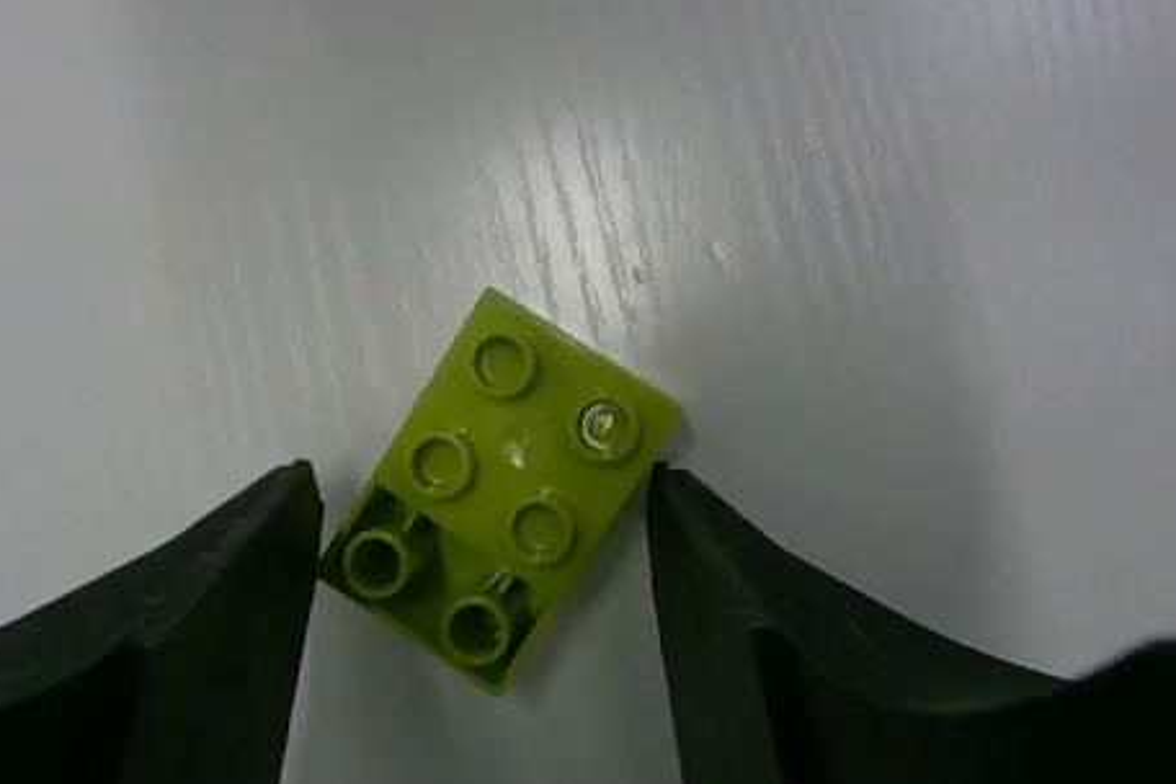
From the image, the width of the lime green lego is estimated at 1.2 inches.
